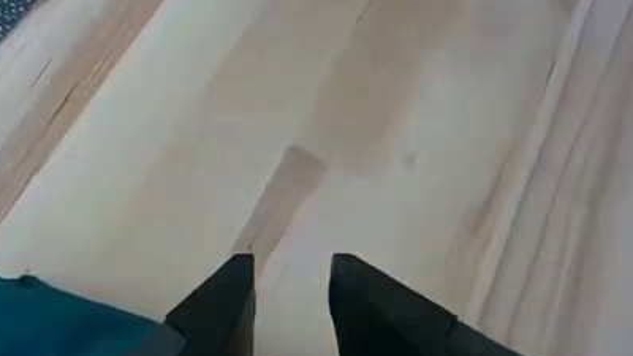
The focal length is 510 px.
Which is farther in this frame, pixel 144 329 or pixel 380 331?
pixel 144 329

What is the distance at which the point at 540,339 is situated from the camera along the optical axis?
0.683 ft

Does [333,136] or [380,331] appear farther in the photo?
[333,136]

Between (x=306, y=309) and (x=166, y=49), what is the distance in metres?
0.138

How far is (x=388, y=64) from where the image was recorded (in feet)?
0.822

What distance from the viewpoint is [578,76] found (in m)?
0.258

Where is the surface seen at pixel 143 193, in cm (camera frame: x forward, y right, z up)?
(21.3, -7.5, -0.7)

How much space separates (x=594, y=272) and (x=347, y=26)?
0.152 m

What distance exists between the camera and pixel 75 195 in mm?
209

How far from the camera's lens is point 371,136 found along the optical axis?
0.234m

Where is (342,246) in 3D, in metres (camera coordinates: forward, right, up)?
(0.214, 0.010, -0.028)

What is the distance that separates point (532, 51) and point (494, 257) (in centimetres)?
10.6

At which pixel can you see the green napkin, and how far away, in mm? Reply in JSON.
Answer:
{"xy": [37, 340], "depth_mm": 184}

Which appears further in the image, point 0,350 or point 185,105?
point 185,105

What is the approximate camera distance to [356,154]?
230 mm

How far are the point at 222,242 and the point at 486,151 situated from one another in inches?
4.83

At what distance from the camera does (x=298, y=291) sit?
0.205m

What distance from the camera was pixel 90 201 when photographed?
0.209 meters
